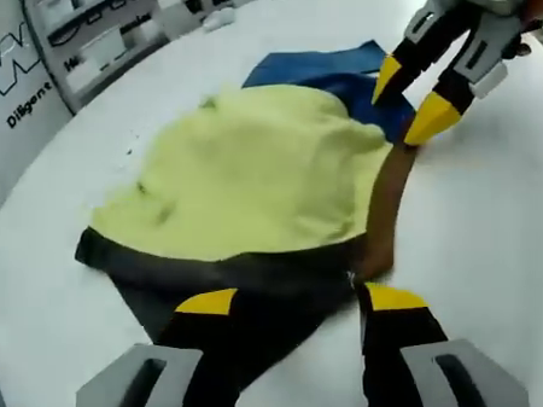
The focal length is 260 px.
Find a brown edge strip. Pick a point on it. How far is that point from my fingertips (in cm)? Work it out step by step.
Where the fingertips would meet: pixel (298, 270), depth ≈ 12.4 cm
Brown edge strip: pixel (385, 207), depth ≈ 16.1 cm
Forward = object depth - fingertip depth = 16.1 - 12.4 = 3.7 cm
Right of the fingertips ≈ 5.6 cm
Down from the fingertips ≈ -2.7 cm
Straight-line distance = √(forward² + right² + down²) = √(3.7² + 5.6² + (-2.7)²) = 7.2 cm
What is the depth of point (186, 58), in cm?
54.8
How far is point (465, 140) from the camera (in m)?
0.19
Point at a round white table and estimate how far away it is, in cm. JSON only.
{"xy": [515, 232], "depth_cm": 12.4}
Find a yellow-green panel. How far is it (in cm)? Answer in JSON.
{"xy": [250, 170], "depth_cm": 18.5}
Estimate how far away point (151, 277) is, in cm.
14.0
